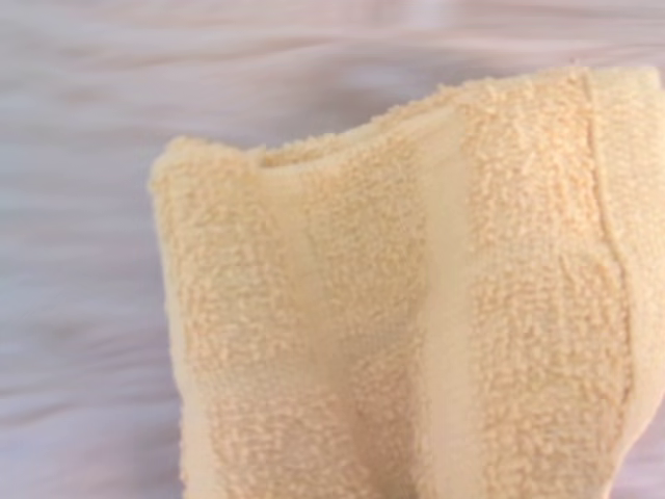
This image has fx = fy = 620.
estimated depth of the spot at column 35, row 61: 143 mm
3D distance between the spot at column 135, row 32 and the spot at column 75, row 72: 17 mm
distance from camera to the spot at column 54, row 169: 143 mm
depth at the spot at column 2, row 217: 141 mm
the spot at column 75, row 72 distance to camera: 144 mm
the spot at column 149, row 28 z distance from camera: 146 mm
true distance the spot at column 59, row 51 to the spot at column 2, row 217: 40 mm
